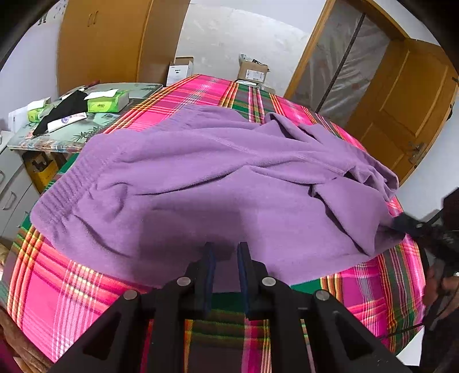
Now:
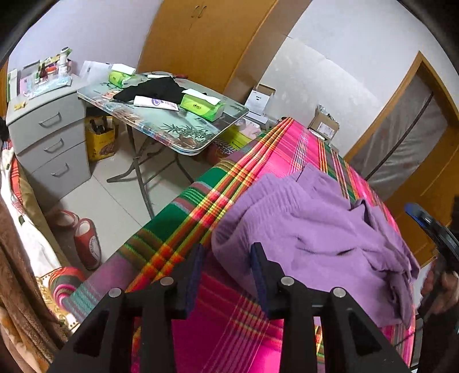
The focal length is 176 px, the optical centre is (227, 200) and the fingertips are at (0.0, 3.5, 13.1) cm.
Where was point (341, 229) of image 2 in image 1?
[211, 152]
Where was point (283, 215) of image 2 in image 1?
[110, 167]
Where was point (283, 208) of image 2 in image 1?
[107, 161]
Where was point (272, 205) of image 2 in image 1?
[88, 163]
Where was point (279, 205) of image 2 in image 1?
[101, 160]
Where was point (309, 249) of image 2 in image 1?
[145, 191]
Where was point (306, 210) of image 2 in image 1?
[136, 150]
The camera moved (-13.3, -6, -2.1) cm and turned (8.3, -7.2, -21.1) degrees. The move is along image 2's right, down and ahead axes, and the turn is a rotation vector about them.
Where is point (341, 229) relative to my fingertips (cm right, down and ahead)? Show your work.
In image 1: (211, 152)
Lens distortion: too large to triangulate
Depth by eye ≈ 19.1 cm
Right of the camera ≈ 14.6 cm
Down from the camera ≈ 3.7 cm
Offset = (right, down, depth) - fingertips = (14.6, 3.7, 19.1) - (0.0, 3.5, 13.1) = (14.6, 0.2, 6.0) cm
Would the fingertips close on that exact spot? no
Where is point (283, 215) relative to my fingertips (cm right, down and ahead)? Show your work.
In image 1: (110, 167)
Lens distortion: too large to triangulate
Depth by eye ≈ 17.0 cm
Right of the camera ≈ 5.6 cm
Down from the camera ≈ 1.5 cm
Offset = (right, down, depth) - fingertips = (5.6, 1.5, 17.0) - (0.0, 3.5, 13.1) = (5.6, -2.0, 3.9) cm
Would the fingertips close on that exact spot? no
